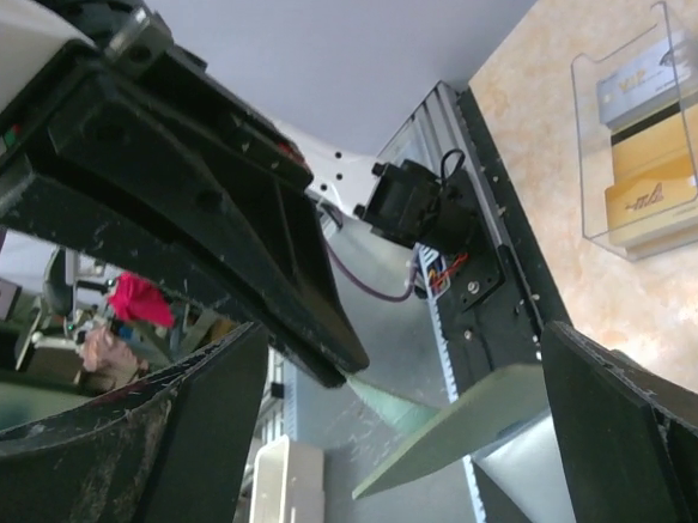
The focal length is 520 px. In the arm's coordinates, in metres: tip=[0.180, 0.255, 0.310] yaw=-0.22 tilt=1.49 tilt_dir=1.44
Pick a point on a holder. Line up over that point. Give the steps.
Holder: at (651, 158)
Going straight down, the gripper lands at: (503, 368)
Error right in the image ≈ -0.007 m, ignoring height (the point only appears right of the landing spot because of the viewpoint)
Error up in the image ≈ 0.253 m
Image right, in the arm's axes = (cos(yaw), sin(yaw)) = (cos(-0.22), sin(-0.22)) = (0.976, -0.218)
Image up, in the arm's axes = (-sin(yaw), cos(yaw)) = (0.218, 0.976)
Move = error right × image right + error up × image up = -0.007 × (0.976, -0.218) + 0.253 × (0.218, 0.976) = (0.048, 0.248) m
Target = tip + move = (0.180, 0.255) + (0.048, 0.248) = (0.228, 0.503) m
Distance to move = √(0.048² + 0.248²) = 0.253 m
Lined up to begin with (within 0.02 m)? 0.253 ≥ 0.02, so no
